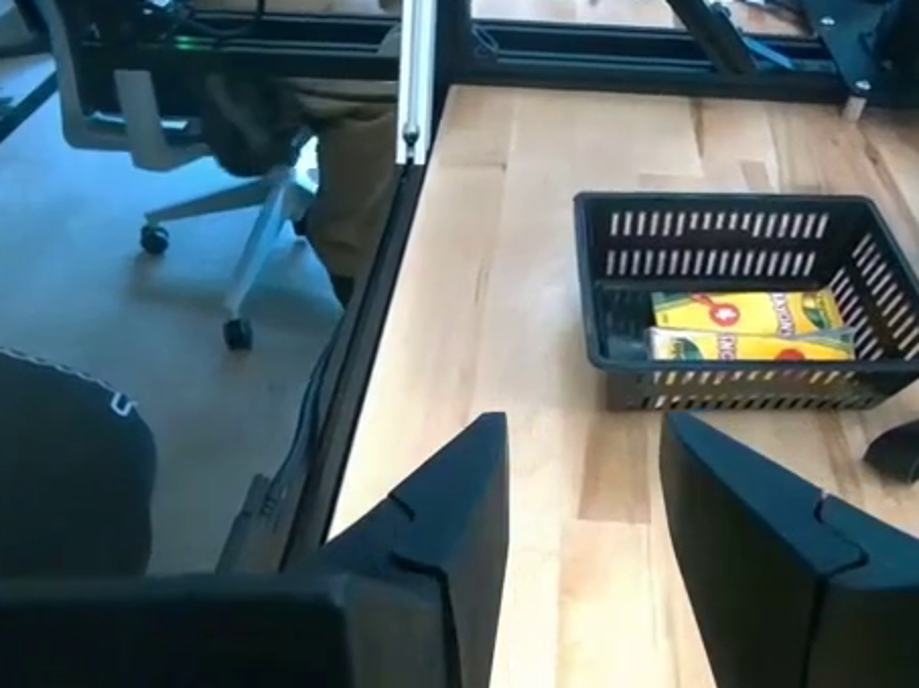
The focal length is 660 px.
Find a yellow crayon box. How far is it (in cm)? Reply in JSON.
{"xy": [676, 344], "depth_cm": 30.3}
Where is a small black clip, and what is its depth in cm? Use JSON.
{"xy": [911, 447], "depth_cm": 28.1}
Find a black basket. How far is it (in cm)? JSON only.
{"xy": [664, 242], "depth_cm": 34.9}
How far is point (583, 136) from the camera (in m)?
0.466
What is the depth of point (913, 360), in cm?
26.6
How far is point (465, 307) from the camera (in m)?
0.354
